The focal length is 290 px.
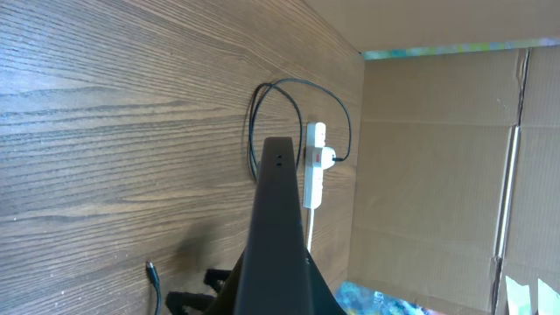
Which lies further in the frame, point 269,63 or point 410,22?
point 410,22

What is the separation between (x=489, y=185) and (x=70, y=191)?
0.970 metres

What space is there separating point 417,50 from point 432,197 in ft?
1.517

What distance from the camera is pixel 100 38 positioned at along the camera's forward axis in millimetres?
282

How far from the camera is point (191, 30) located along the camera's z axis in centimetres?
37.4

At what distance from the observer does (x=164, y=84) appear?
34.8 centimetres

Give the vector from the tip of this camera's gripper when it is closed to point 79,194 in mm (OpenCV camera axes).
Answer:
(-199, 3, 184)

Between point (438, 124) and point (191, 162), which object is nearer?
point (191, 162)

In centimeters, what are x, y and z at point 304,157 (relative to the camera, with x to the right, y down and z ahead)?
(5.5, -0.2, 67.3)

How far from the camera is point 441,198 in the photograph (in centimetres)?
87.7

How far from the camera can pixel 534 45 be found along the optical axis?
75.5 centimetres

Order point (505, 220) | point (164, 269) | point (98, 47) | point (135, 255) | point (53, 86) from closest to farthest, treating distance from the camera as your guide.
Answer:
1. point (53, 86)
2. point (98, 47)
3. point (135, 255)
4. point (164, 269)
5. point (505, 220)

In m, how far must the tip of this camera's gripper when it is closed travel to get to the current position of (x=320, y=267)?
0.794

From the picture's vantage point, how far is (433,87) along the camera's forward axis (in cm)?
88.4

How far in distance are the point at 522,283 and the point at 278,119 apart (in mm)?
820

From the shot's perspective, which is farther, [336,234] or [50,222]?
[336,234]

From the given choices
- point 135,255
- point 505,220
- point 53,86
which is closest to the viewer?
point 53,86

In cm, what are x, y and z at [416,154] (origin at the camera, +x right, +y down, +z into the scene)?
(43.7, -1.1, 91.5)

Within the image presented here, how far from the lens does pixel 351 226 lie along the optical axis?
1.036 meters

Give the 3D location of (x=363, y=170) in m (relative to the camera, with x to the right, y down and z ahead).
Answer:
(0.294, 0.043, 1.010)

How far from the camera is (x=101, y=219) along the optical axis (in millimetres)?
300

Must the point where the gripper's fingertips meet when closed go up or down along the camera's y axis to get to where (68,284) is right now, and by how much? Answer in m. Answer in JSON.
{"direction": "down", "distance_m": 0.092}

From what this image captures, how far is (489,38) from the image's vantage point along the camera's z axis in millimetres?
753

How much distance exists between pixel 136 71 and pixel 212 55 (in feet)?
0.402

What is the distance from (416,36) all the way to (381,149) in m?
0.365

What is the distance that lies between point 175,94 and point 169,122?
0.038 metres

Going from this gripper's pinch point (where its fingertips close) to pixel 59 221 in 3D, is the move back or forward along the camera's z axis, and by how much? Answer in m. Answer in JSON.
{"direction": "forward", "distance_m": 0.172}
